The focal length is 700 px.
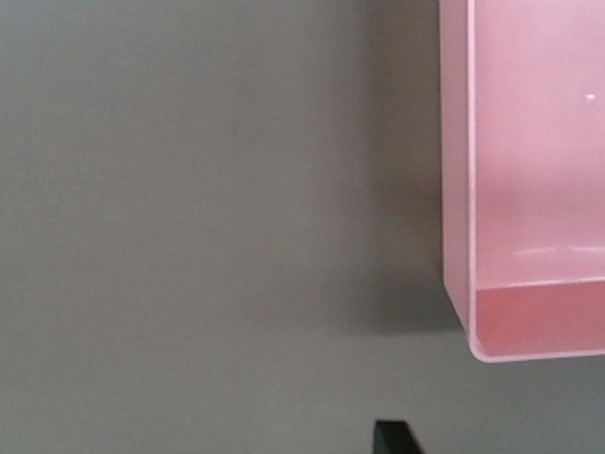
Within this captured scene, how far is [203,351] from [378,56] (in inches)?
10.91

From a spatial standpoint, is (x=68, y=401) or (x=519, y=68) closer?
(x=519, y=68)

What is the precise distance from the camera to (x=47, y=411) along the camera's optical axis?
0.58 metres

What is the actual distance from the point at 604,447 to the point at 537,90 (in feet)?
1.03

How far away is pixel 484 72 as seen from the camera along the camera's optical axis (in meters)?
0.54

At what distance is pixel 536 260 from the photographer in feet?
1.92

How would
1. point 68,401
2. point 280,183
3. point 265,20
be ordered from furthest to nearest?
point 68,401 > point 280,183 > point 265,20

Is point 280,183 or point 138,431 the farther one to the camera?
point 138,431

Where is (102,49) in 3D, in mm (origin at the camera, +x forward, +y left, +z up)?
(505, 151, 135)

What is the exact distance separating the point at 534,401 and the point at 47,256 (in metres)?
0.42

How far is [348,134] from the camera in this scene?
0.54 m

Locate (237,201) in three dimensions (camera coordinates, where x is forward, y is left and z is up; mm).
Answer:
(547, 52, 21)

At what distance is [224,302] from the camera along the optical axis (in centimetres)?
57.0

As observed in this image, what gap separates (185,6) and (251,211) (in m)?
0.17

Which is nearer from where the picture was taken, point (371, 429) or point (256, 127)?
point (256, 127)

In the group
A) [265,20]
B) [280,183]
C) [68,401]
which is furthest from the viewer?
[68,401]

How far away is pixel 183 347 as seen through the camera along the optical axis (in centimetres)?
57.8

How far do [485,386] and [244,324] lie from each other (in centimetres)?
21.0

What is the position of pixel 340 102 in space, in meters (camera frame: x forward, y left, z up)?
(0.532, -0.029, 0.095)

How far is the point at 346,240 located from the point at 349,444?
7.19 inches

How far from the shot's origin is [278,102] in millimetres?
528

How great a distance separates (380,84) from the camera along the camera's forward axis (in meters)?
0.53

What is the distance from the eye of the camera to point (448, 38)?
498 mm
